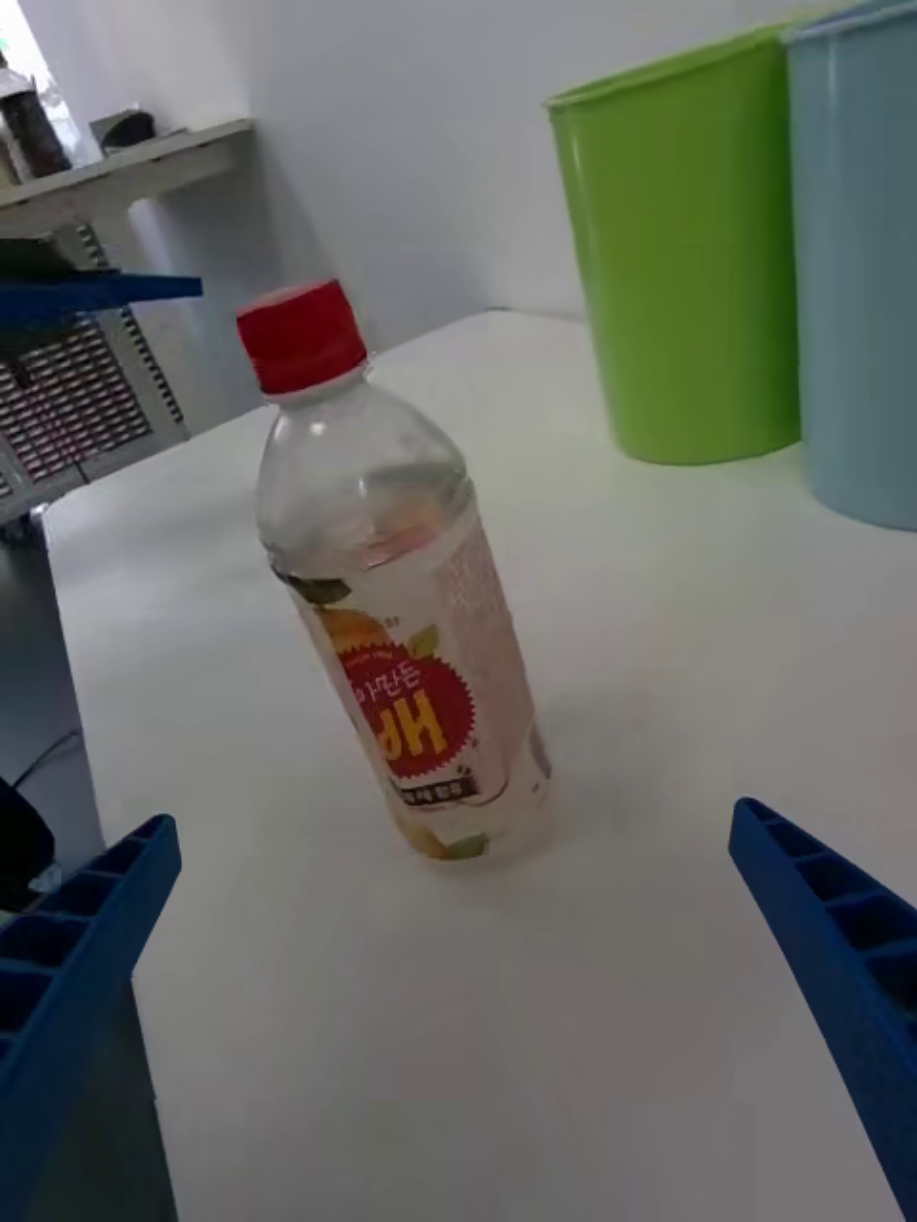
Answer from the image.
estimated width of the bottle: 0.060 meters
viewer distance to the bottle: 0.217 meters
